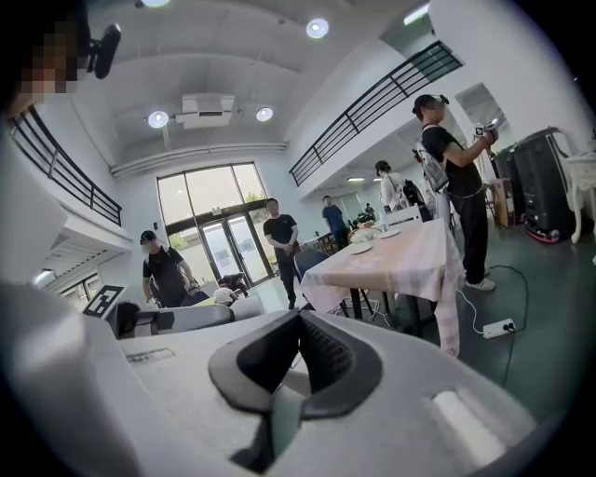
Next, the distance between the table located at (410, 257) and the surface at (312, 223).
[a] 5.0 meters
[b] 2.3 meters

[a] 5.0 meters

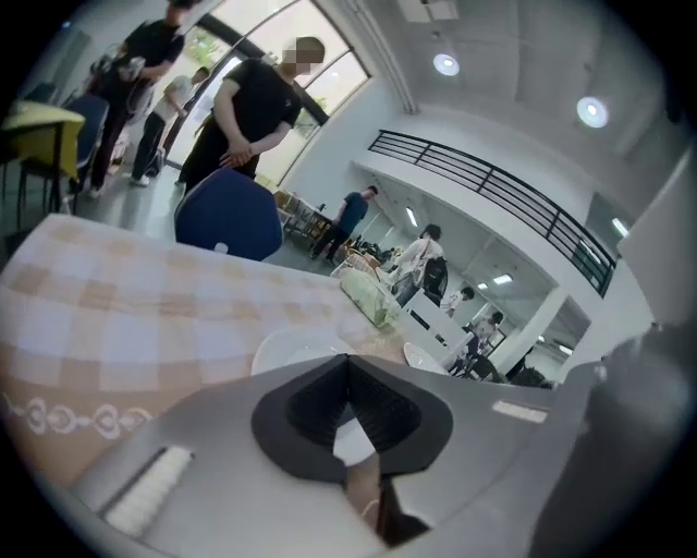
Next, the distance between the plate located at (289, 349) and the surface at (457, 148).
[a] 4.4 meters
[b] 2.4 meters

[a] 4.4 meters

